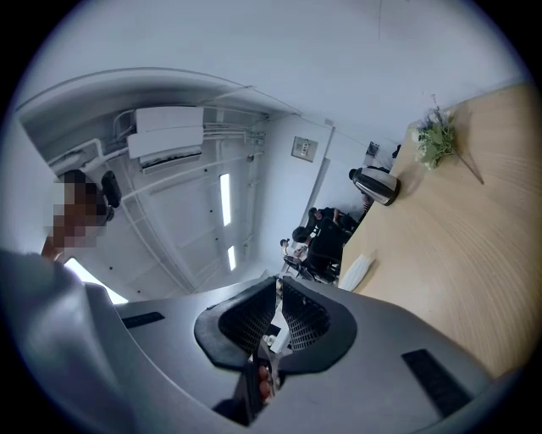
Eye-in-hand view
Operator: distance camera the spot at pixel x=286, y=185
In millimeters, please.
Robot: roughly 3217 millimeters
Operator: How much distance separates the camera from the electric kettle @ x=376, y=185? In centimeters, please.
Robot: roughly 47.1 centimeters
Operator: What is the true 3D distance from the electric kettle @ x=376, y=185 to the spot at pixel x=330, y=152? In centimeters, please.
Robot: roughly 236.3 centimeters
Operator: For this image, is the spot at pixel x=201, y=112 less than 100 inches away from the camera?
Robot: yes
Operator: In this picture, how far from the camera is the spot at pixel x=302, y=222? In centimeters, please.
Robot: roughly 352.7 centimeters
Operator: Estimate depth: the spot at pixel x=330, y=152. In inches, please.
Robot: roughly 94.2 inches
